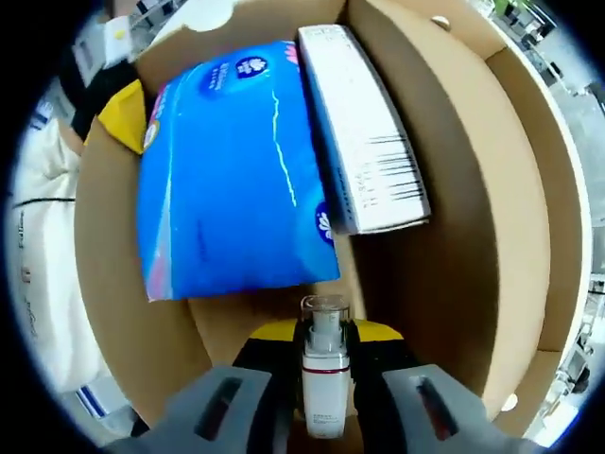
farther item, the surface at x=230, y=319 vs the surface at x=334, y=67:
the surface at x=230, y=319
range to the surface at x=422, y=287:
8 cm
the surface at x=395, y=130 depth estimate:
6 cm
estimated depth of the surface at x=366, y=261:
12 cm
